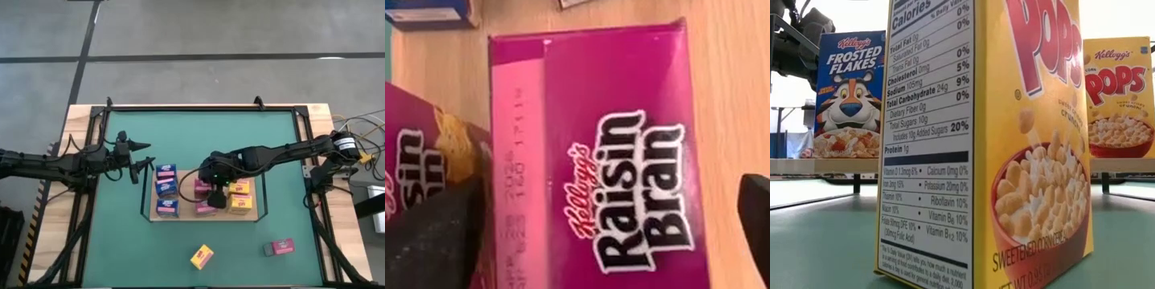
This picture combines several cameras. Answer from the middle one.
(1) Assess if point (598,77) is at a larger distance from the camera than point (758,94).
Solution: No
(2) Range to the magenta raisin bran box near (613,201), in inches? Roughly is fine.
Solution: 4 inches
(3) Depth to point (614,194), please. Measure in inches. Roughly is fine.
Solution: 4 inches
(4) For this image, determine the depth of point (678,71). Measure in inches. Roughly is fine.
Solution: 4 inches
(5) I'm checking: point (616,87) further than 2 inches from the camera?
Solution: Yes
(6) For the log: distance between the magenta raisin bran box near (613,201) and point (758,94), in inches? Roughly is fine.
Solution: 5 inches
